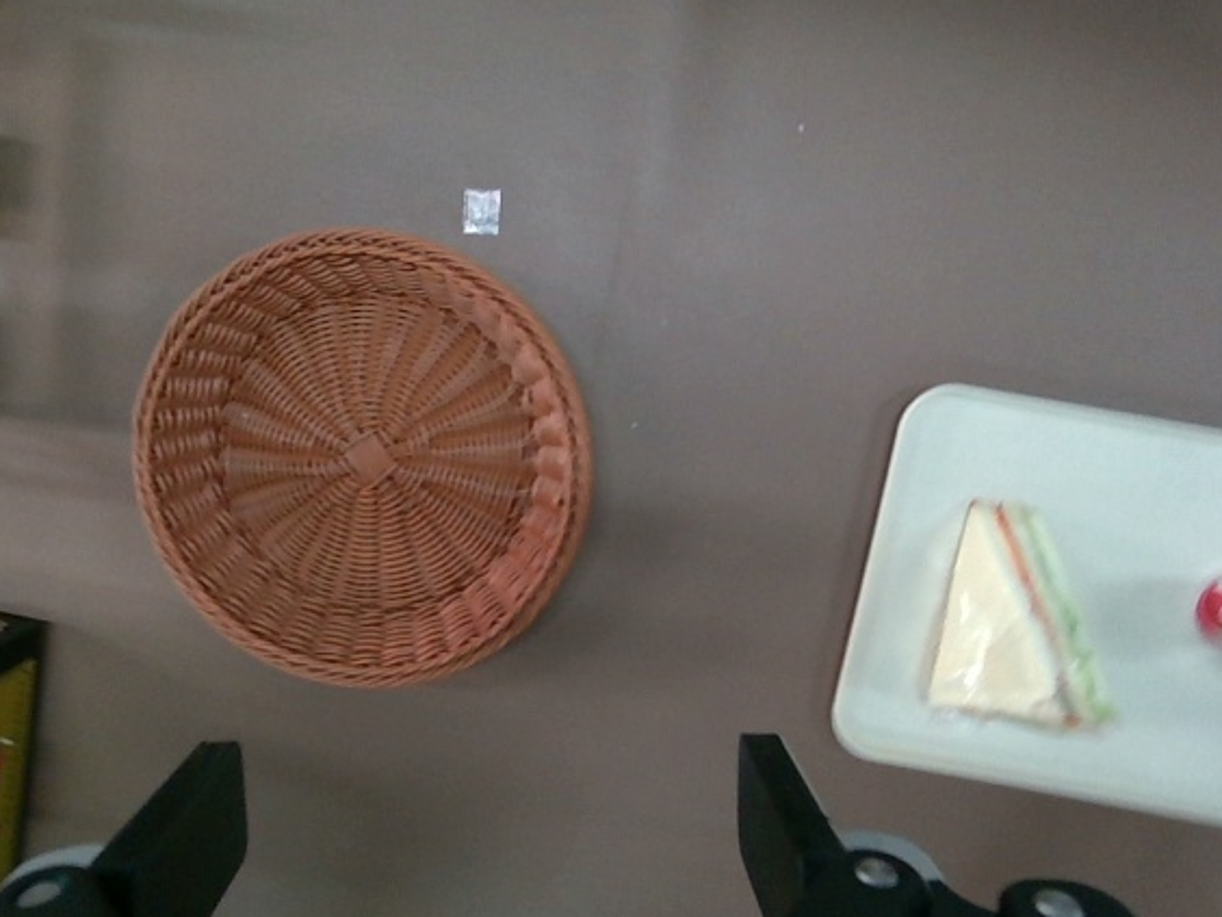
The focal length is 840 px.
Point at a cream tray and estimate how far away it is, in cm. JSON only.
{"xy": [1106, 473], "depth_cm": 56.2}
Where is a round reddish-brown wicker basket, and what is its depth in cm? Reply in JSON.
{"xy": [365, 458], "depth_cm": 57.4}
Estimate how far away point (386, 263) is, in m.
0.526
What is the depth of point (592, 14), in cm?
54.7
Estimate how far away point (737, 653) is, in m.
0.592
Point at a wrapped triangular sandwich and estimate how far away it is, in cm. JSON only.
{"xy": [1017, 621], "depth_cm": 57.5}
